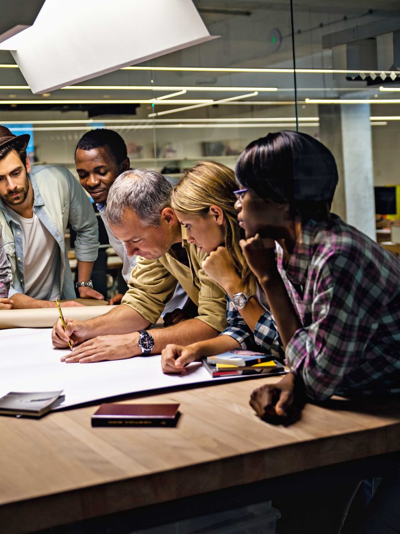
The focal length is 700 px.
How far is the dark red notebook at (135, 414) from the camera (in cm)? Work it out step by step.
Edge pixels: (91, 416), (179, 415)
Actual size ~ 18.0 cm
Apparent size = sqrt((179 - 91)**2 + (416 - 415)**2) = 88 px
Distance = focal length * actual size / apparent size = 700 * 18.0 / 88 = 143.2 cm
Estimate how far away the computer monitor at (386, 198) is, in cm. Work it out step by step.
Edge pixels: (385, 185), (385, 215)
Actual size ~ 9.0 cm
Apparent size = 215 - 185 = 30 px
Distance = focal length * actual size / apparent size = 700 * 9.0 / 30 = 210.0 cm
